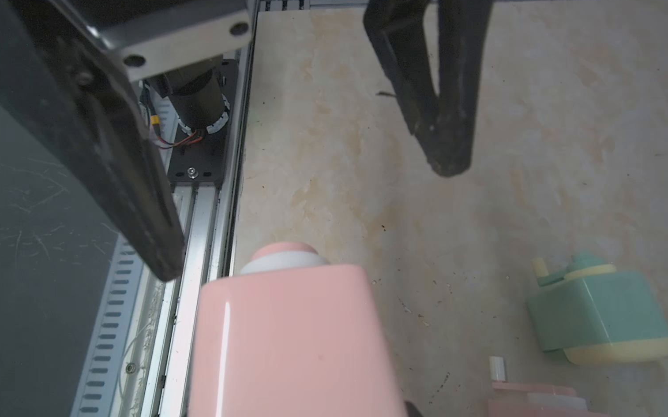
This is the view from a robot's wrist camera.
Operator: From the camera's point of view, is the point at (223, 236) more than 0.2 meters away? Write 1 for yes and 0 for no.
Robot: 1
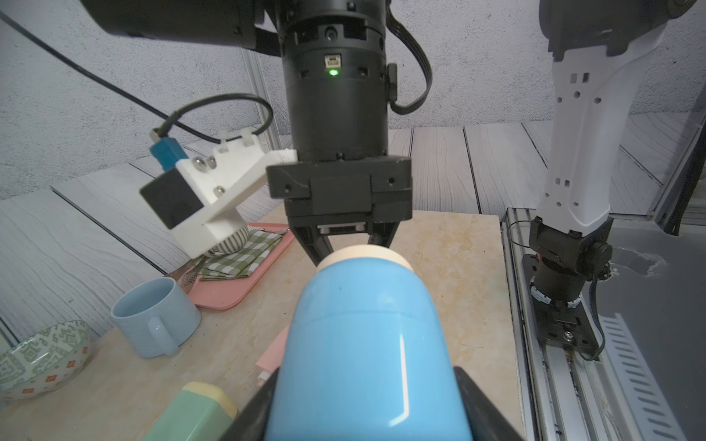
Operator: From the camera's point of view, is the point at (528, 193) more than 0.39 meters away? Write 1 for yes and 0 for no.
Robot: 1
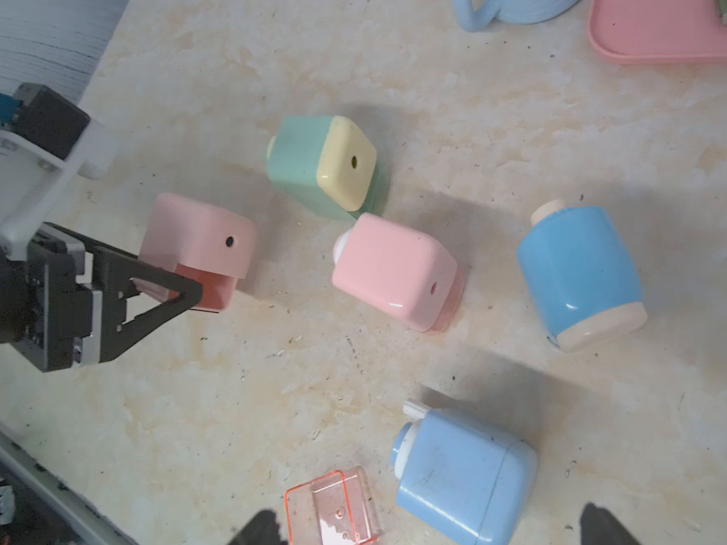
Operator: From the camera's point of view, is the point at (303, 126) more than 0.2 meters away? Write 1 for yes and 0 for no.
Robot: 1
